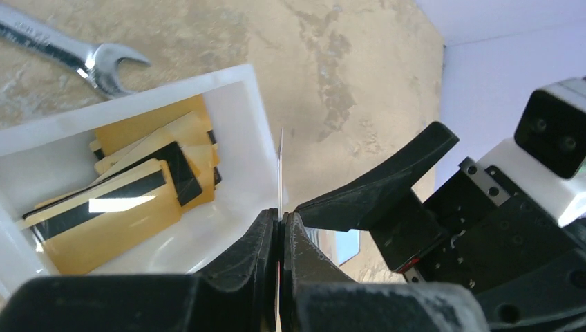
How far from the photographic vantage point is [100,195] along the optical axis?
20.5cm

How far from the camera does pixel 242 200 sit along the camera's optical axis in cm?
27.9

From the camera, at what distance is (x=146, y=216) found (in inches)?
9.03

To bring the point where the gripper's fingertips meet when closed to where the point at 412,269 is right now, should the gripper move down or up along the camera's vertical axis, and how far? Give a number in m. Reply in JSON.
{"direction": "down", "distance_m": 0.046}

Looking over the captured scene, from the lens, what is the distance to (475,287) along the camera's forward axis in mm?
172

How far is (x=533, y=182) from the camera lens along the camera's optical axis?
0.569 feet

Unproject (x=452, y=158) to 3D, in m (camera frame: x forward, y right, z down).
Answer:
(0.868, 0.457, -0.029)

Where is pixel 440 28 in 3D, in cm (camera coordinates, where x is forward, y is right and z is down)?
(77.0, 37.4, -36.8)

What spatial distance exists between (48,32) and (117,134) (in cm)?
7.3

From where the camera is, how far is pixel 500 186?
0.18 meters

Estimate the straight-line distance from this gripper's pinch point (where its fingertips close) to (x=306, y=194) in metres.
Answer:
0.26

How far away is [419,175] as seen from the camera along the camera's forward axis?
20.0 cm

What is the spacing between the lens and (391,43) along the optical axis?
57.9cm

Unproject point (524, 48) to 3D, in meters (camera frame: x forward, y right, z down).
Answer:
(0.771, 0.597, -0.316)

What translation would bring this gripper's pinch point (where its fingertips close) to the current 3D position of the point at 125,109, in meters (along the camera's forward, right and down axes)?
(0.009, -0.084, -0.056)

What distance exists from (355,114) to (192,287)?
1.573 feet

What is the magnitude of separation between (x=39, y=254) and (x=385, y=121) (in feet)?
1.77

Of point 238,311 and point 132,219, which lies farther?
point 132,219

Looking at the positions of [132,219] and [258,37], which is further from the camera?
[258,37]

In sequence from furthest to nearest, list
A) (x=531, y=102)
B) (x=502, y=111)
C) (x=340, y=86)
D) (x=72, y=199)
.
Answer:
(x=502, y=111) → (x=340, y=86) → (x=72, y=199) → (x=531, y=102)

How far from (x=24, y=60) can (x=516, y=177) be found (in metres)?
0.31

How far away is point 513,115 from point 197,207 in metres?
0.85

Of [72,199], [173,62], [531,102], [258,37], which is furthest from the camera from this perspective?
[258,37]

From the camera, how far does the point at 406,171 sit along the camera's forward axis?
0.639 feet

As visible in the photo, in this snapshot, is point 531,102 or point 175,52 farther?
point 175,52

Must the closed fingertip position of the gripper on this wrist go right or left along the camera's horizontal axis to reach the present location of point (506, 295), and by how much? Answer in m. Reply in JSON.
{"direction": "right", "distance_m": 0.110}

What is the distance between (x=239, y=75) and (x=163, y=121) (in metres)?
0.07
